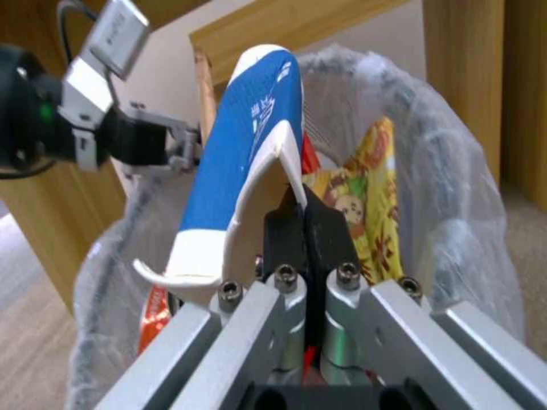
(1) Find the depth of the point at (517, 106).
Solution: The depth is 0.595 m.
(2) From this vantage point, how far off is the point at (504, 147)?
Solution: Close to 0.665 m.
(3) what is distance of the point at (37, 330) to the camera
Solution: Estimated at 0.949 m.
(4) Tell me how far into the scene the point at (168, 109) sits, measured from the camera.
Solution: That's 1.310 m.
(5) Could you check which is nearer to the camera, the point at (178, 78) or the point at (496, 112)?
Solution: I'd say the point at (496, 112).
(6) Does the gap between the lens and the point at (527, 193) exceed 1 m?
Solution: No.
